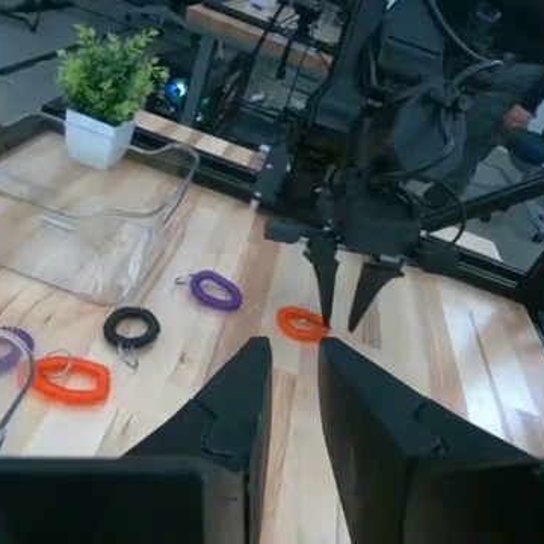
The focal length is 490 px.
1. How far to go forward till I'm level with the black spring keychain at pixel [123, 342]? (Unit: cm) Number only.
28
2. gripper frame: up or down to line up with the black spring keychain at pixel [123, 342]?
down
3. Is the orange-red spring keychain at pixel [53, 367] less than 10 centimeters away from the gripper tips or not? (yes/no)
No
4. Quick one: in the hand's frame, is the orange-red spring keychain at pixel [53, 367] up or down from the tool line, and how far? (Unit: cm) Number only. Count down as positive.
14
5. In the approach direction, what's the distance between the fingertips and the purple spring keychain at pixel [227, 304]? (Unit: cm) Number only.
37
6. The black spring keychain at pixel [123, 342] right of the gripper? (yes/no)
No
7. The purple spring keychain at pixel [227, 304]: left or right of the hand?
left
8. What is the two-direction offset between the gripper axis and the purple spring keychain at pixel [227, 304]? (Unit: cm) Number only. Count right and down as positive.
(-4, 14)
